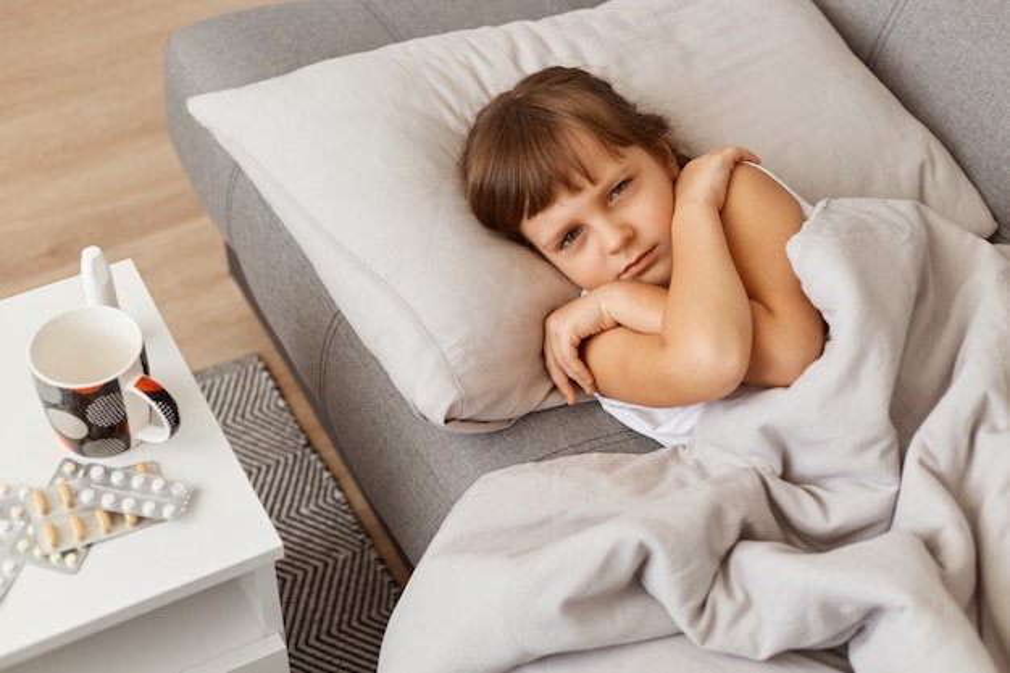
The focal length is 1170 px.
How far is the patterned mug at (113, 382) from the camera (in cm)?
114.7
